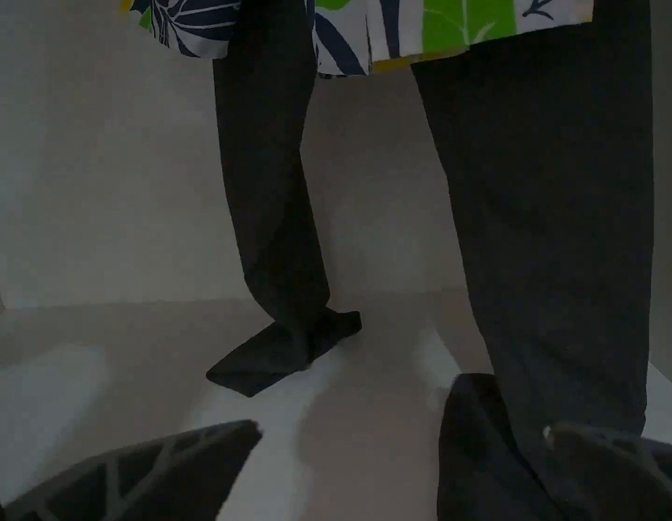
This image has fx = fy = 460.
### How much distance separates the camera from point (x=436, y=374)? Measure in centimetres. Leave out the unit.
46.8

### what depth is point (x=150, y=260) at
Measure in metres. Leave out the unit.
0.745

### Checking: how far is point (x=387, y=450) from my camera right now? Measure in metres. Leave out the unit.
0.362

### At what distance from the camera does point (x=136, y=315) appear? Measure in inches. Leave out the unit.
28.1

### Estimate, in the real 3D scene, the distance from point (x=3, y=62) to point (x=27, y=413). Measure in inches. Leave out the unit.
21.0

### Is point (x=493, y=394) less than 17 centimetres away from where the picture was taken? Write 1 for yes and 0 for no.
0

